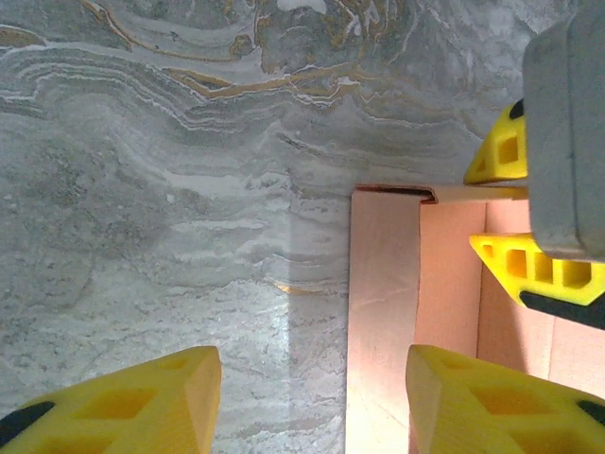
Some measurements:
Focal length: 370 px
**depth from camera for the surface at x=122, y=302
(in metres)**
0.114 m

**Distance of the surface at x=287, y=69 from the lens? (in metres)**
0.136 m

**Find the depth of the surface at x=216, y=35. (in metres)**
0.121 m

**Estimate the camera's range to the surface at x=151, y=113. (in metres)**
0.113 m

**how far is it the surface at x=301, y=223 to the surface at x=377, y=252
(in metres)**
0.032 m

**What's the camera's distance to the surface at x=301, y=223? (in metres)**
0.146 m

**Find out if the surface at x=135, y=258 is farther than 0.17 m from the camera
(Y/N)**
N

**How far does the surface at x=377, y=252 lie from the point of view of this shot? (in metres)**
0.146 m

